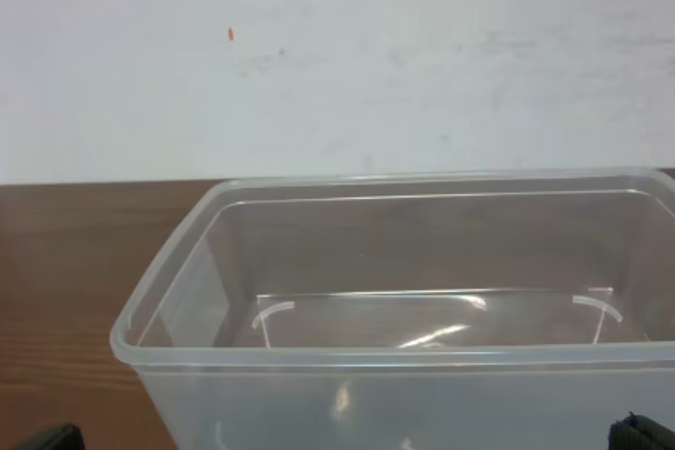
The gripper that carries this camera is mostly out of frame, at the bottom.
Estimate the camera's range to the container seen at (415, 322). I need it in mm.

about 385mm

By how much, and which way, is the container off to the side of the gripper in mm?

right: 38mm

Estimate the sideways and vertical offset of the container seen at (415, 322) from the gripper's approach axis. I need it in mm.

right: 38mm; down: 139mm

